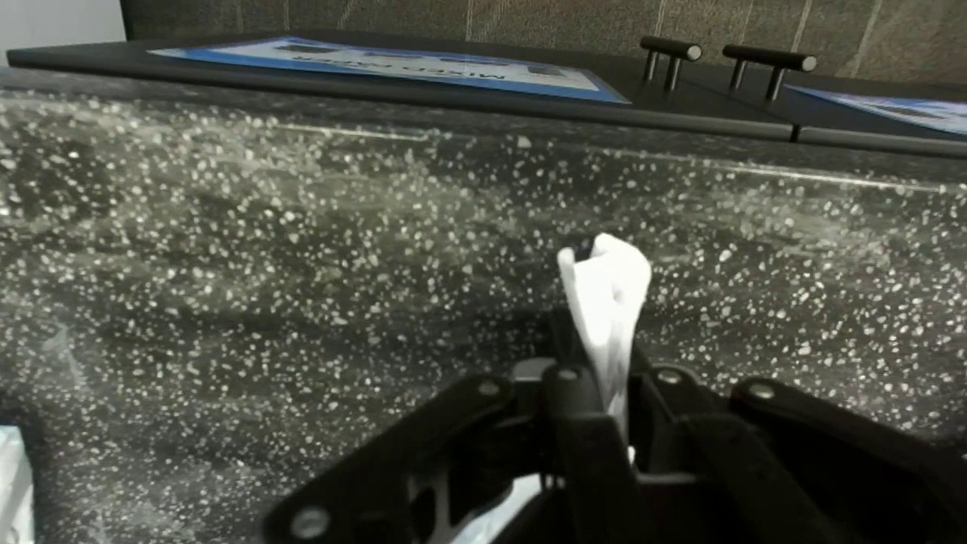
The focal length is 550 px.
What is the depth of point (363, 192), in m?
0.152
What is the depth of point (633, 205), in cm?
15.0
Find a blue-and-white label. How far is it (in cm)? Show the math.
Position in the image: (230, 54)
Edge pixels: (216, 46), (607, 85)
Apparent size = √((607 − 216)² + (85 − 46)²) = 393 px
Physical size ≈ 28.2 cm
Distance = focal length × physical size / apparent size = 550 × 28.2 / 393 = 39.5 cm
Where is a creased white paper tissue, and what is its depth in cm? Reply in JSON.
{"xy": [606, 280], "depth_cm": 14.2}
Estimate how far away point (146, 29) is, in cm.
93.6
